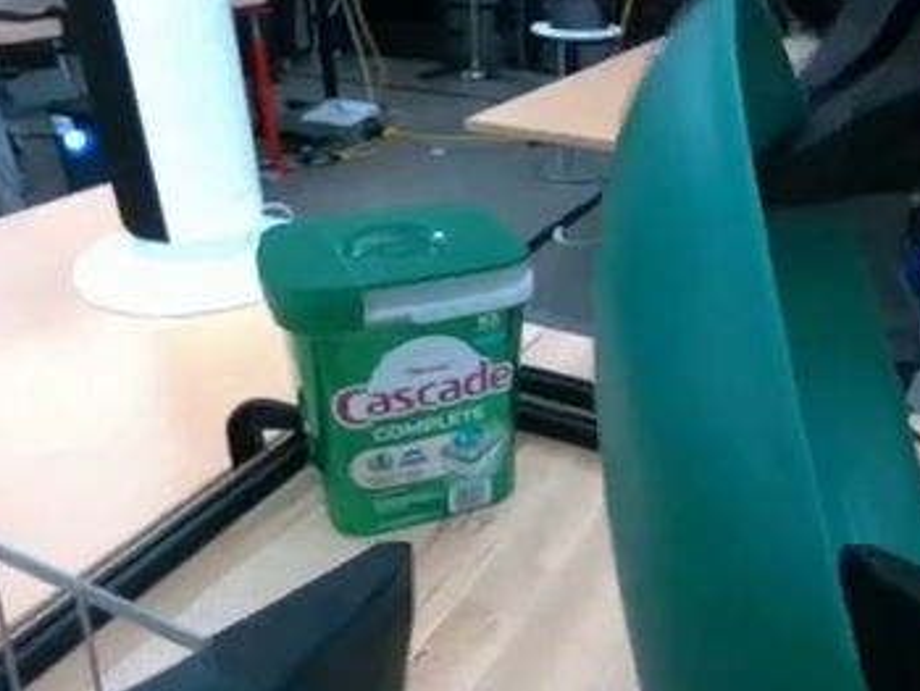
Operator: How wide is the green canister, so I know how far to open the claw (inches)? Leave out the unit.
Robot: 5.7
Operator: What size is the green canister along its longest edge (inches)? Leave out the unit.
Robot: 8.6
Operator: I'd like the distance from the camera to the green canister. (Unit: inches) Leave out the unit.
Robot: 19.9
